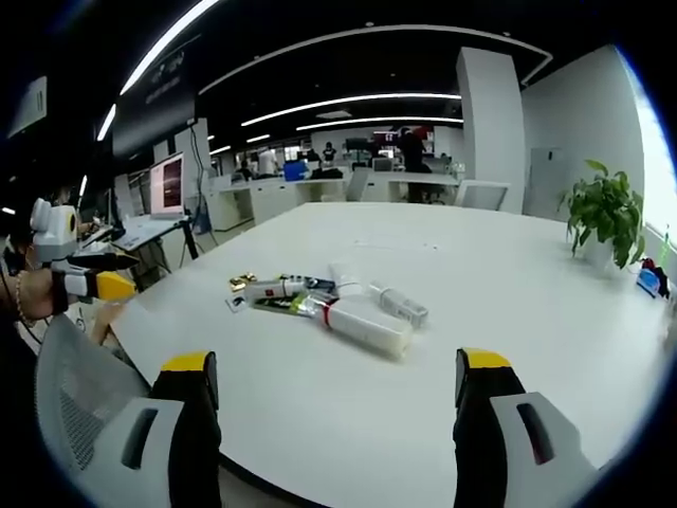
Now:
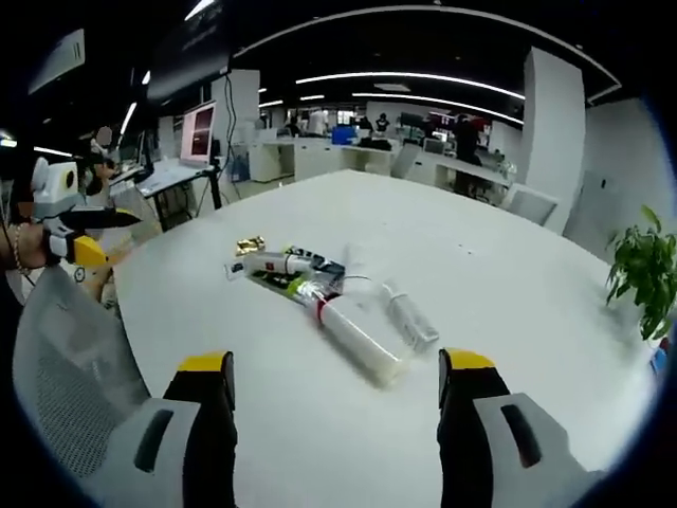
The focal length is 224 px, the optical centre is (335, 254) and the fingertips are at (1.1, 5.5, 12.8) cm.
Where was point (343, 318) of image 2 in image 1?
[348, 314]
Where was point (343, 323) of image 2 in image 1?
[349, 319]
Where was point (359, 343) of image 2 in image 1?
[367, 329]
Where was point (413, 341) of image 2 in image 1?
[408, 319]
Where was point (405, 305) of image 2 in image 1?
[393, 296]
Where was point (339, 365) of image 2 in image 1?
[352, 354]
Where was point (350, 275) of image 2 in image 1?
[342, 284]
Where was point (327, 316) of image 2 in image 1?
[333, 318]
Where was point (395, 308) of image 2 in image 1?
[385, 300]
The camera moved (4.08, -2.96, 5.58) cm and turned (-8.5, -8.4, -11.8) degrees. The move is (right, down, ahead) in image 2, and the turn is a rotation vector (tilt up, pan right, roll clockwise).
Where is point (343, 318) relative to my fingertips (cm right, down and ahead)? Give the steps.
Match in image 1: (348, 314)
Lens distortion: small
Corrected for the turn = (348, 314) rotated by (8.5, 8.4, 11.8) degrees = (371, 285)
Shift in y = 285 - 318 = -33 px
Pixels from centre = 285 - 254 = 31 px
Depth = (focal length * move down - pixels from centre * move ahead) / shift = (224 * (-2.96) - 31 * 5.58) / (-33) = (-663.04 - 172.98) / (-33) = -836.02 / (-33) = 25.3 cm
Right of the camera ≈ 0.9 cm
Down from the camera ≈ 7.4 cm
Offset = (right, down, depth) - fingertips = (0.9, 7.4, 25.3) - (1.1, 5.5, 12.8) = (-0.2, 1.9, 12.5) cm
Is that point where the fingertips would close? no
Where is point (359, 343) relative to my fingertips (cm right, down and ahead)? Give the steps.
Match in image 1: (367, 329)
Lens distortion: small
Corrected for the turn = (367, 329) rotated by (8.5, 8.4, 11.8) degrees = (387, 303)
Shift in y = 303 - 343 = -40 px
Pixels from centre = 303 - 254 = 49 px
Depth = (focal length * move down - pixels from centre * move ahead) / shift = (224 * (-2.96) - 49 * 5.58) / (-40) = (-663.04 - 273.42) / (-40) = -936.46 / (-40) = 23.4 cm
Right of the camera ≈ 2.6 cm
Down from the camera ≈ 9.9 cm
Offset = (right, down, depth) - fingertips = (2.6, 9.9, 23.4) - (1.1, 5.5, 12.8) = (1.5, 4.4, 10.6) cm
Is that point where the fingertips would close? no
